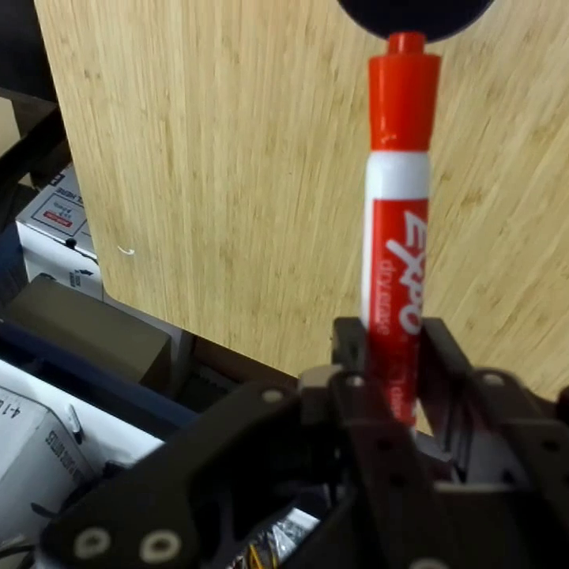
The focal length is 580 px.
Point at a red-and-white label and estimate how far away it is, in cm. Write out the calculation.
Pixel: (399, 214)
Edge pixels: (369, 310), (421, 312)
Apparent span = √((421 − 369)² + (312 − 310)²) = 52 px
True span ≈ 1.4 cm
Depth = focal length × true span / apparent span = 580 × 1.4 / 52 = 15.6 cm
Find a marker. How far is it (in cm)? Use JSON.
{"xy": [402, 69], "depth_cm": 13.6}
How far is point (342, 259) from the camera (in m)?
0.608
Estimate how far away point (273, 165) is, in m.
0.550
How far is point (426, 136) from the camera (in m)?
0.142
